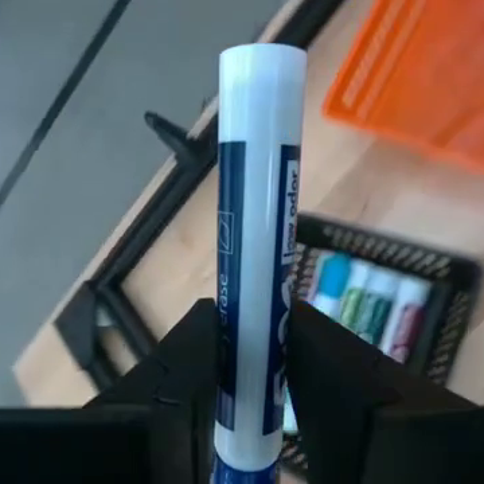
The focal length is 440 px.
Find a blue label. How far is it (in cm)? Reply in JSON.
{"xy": [230, 152], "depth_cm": 8.8}
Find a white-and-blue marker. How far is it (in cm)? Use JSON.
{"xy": [262, 67], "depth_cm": 8.3}
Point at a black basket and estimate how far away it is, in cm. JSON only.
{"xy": [442, 268], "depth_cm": 25.0}
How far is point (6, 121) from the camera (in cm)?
207.7
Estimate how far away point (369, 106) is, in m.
0.300
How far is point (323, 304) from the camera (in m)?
0.283
